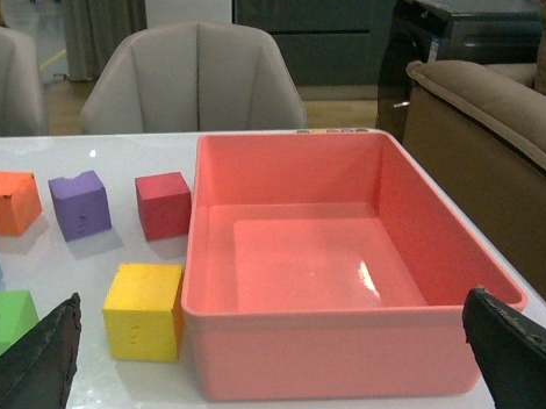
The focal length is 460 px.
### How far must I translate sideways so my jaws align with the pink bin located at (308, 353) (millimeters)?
right: 60mm

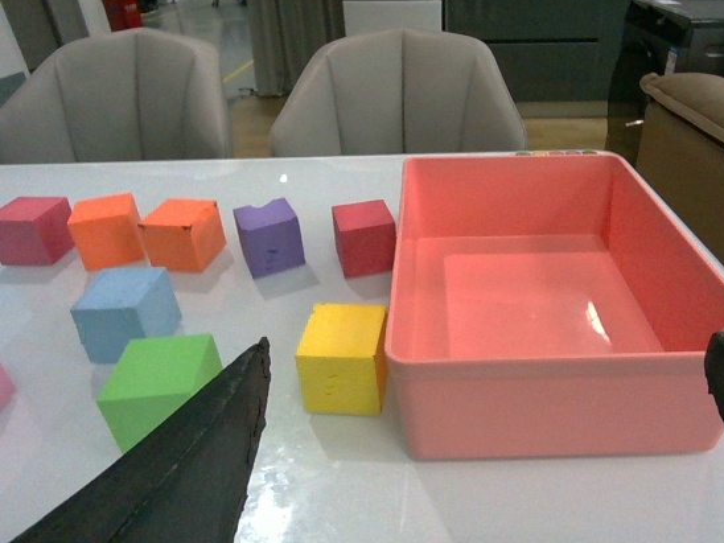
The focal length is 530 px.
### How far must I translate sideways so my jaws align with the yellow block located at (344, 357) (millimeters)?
left: 66mm

